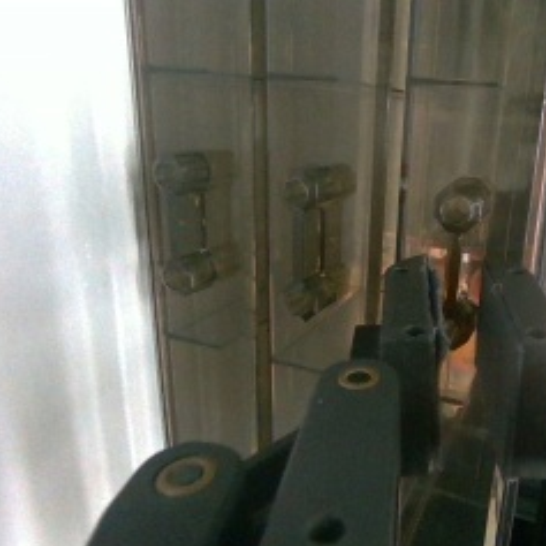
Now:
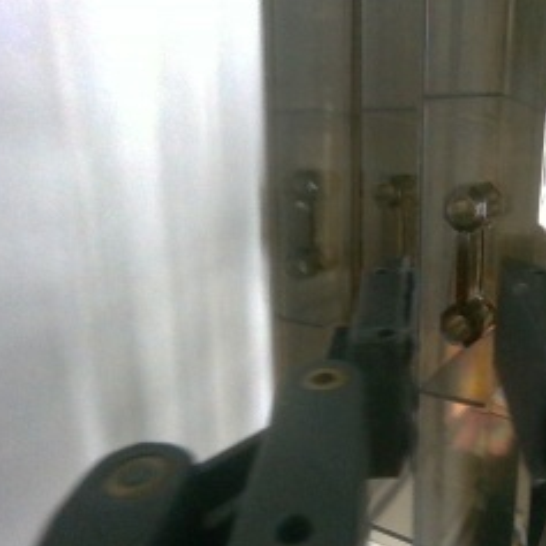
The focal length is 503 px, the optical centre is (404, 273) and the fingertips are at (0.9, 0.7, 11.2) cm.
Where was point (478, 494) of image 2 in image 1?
out of view
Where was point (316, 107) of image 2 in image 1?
[207, 63]
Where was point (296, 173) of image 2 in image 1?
[181, 155]
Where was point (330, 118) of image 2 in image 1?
[225, 83]
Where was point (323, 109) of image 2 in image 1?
[216, 66]
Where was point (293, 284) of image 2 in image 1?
[181, 297]
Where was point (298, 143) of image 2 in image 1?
[183, 114]
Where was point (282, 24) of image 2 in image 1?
out of view
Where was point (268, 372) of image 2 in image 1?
[158, 397]
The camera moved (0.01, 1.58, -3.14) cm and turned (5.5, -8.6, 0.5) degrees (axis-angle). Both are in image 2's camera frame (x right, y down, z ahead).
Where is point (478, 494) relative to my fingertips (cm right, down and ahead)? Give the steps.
Same point in image 1: out of view, so can't triangulate
Depth: about 11.1 cm
Right of the camera = (x - centre x) * depth / focal length = (478 - 404) * 11.1 / 503 = 1.6 cm
Down from the camera = (y - centre y) * depth / focal length = (494 - 273) * 11.1 / 503 = 4.9 cm
Offset = (right, down, depth) - fingertips = (1.6, 4.9, 11.1) - (0.9, 0.7, 11.2) = (0.7, 4.2, -0.1) cm
Would the fingertips close on that exact spot? no
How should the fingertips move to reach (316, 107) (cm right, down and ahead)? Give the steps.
Same point in image 1: (207, 63)
Lens distortion: small
With the camera's turn undone = (207, 63) rotated by (-5.5, 8.6, -0.5) degrees = (293, 127)
Disparity in x = 293 - 316 = -23 px
Pixels from centre = 293 - 404 = -111 px
Depth = (focal length * move right - pixels from centre * move ahead) / disparity = (503 * 0.01 - (-111) * (-3.14)) / (-23) = (5.03 - 348.54) / (-23) = -343.51 / (-23) = 14.9 cm
Right of the camera = (x - centre x) * depth / focal length = (316 - 404) * 14.9 / 503 = -2.6 cm
Down from the camera = (y - centre y) * depth / focal length = (107 - 273) * 14.9 / 503 = -4.9 cm
Offset = (right, down, depth) - fingertips = (-2.6, -4.9, 14.9) - (0.9, 0.7, 11.2) = (-3.5, -5.6, 3.7) cm
Would the fingertips close on that exact spot? no
